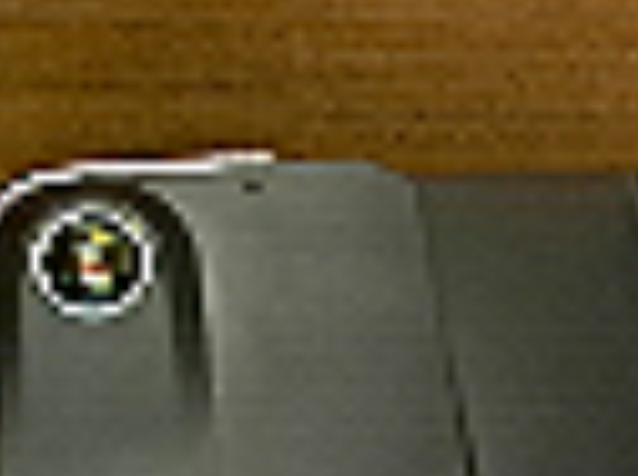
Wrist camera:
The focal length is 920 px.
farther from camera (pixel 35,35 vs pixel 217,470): pixel 35,35
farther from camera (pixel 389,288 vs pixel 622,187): pixel 622,187
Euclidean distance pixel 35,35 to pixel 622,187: 434 mm
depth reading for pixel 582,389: 523 mm
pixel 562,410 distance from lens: 514 mm
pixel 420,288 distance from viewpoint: 495 mm
